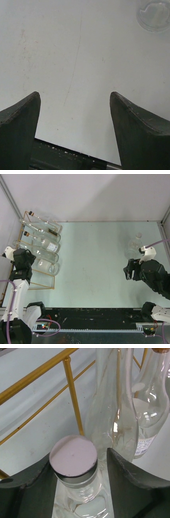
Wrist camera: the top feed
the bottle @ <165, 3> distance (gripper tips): 409 mm
